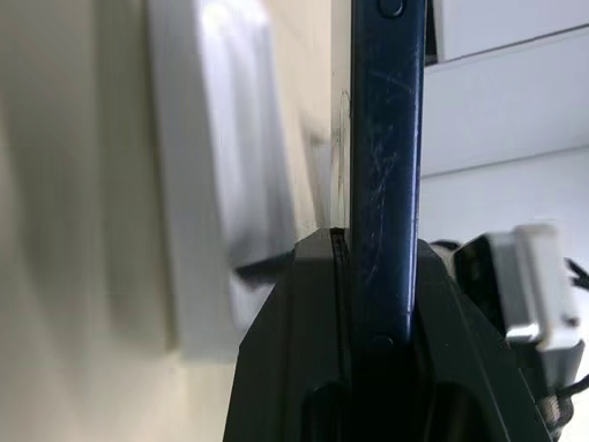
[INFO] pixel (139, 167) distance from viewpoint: 156 mm
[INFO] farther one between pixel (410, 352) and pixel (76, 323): Pixel (76, 323)
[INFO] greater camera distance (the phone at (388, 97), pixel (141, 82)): Pixel (141, 82)
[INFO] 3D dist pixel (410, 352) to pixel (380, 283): 11 mm
